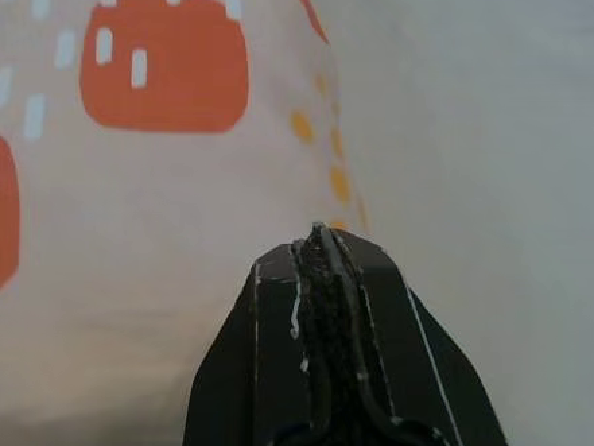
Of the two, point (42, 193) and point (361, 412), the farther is point (42, 193).
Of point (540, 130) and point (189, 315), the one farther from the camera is point (540, 130).
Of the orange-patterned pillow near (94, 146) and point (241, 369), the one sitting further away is the orange-patterned pillow near (94, 146).
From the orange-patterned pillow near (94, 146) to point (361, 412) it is 15.2 cm.
